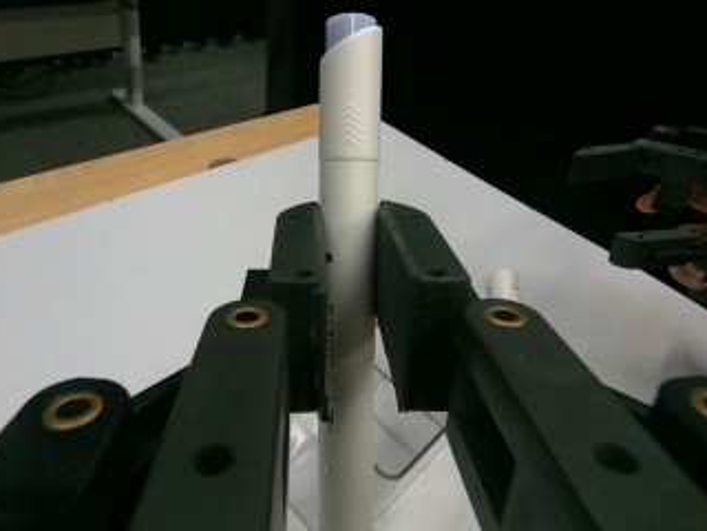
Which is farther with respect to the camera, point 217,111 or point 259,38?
point 259,38

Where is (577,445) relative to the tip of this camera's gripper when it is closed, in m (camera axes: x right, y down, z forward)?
(0.022, 0.017, -0.061)

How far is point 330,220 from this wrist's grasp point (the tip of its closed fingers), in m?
0.023

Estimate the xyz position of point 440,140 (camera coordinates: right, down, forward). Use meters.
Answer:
(0.201, -0.292, 1.139)

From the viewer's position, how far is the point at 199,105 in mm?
2005

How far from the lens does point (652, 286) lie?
0.525 metres

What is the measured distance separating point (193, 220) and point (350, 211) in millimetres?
382

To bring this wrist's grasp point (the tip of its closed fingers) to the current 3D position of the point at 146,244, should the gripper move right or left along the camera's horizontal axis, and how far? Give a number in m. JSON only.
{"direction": "left", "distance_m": 0.180}

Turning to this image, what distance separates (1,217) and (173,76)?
2028 millimetres

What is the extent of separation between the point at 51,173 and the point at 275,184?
0.760 feet

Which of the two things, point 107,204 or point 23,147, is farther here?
point 23,147

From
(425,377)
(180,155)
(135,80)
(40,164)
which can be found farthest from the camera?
(135,80)

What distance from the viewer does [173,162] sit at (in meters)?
0.534

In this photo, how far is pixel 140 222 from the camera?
1.378 ft

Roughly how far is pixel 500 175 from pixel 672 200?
0.699m

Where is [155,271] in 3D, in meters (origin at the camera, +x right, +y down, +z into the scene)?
(-0.163, 0.004, 0.382)

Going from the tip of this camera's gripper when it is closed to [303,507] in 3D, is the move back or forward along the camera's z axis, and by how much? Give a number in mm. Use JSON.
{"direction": "forward", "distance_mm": 164}

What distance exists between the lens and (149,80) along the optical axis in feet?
6.843

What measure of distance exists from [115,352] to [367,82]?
0.300 m

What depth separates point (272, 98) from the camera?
1646 millimetres

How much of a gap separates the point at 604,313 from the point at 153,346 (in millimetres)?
406

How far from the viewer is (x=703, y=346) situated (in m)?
0.471

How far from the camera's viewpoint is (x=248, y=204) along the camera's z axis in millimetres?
478

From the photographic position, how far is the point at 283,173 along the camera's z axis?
533 mm

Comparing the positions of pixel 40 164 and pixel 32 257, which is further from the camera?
pixel 40 164

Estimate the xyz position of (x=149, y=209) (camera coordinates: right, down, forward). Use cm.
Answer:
(-19.2, -5.3, 43.6)

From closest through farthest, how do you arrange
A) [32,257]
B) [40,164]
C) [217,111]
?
[32,257]
[40,164]
[217,111]
